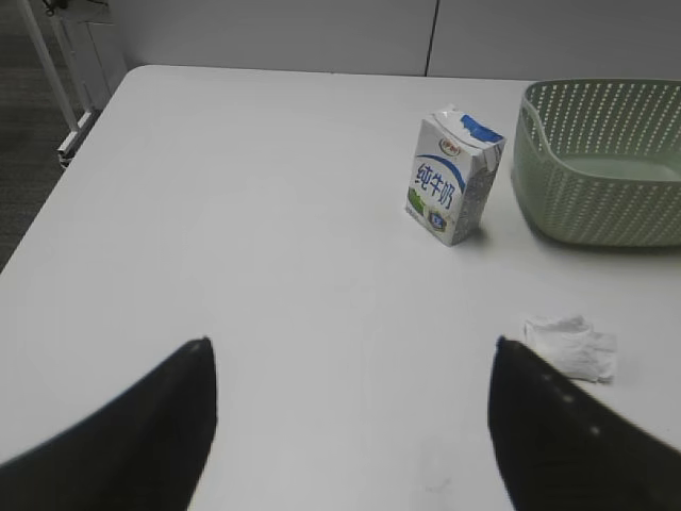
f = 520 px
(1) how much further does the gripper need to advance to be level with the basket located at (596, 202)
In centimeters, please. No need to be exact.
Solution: about 31 cm
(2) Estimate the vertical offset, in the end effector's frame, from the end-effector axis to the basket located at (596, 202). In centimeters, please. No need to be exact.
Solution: down 5 cm
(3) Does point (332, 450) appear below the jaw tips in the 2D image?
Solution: yes
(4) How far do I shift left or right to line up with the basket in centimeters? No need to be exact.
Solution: right 20 cm
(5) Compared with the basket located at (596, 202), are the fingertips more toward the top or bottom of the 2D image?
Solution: bottom
